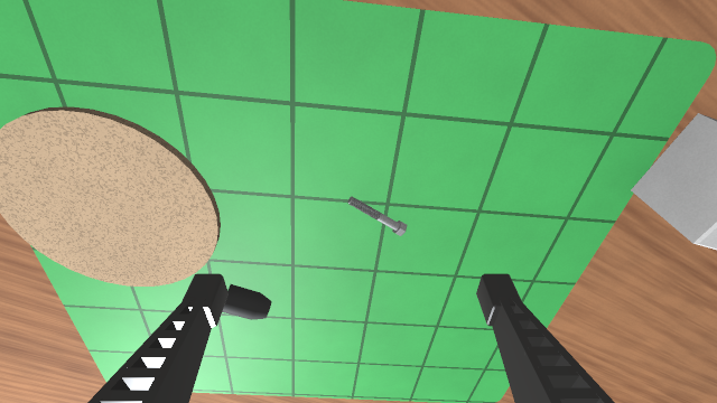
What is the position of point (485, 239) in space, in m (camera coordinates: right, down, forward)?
(0.063, 0.019, 0.178)

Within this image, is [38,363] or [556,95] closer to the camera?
[556,95]

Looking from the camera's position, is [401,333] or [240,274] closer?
[240,274]

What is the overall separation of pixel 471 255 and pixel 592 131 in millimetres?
78

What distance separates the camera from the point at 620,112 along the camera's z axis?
141mm

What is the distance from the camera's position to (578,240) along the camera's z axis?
0.179 metres

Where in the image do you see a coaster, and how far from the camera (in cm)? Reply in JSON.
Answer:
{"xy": [105, 197], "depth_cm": 15.7}

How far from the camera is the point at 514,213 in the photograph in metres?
0.169

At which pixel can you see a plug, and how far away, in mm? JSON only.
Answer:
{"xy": [247, 303], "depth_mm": 186}

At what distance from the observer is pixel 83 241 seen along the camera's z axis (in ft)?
0.560

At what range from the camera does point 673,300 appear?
8.13 inches

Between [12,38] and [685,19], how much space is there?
0.761 ft

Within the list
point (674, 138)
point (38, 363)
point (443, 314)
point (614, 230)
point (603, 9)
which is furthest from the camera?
point (38, 363)

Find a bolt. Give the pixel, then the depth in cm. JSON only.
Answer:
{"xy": [379, 216], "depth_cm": 16.4}

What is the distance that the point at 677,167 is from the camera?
0.144 metres

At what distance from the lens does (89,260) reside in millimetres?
178

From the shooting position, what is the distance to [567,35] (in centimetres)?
12.5

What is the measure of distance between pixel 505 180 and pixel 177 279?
0.555ft

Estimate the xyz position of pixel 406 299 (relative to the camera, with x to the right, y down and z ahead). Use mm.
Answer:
(27, 56, 203)

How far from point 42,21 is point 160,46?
3.8 centimetres
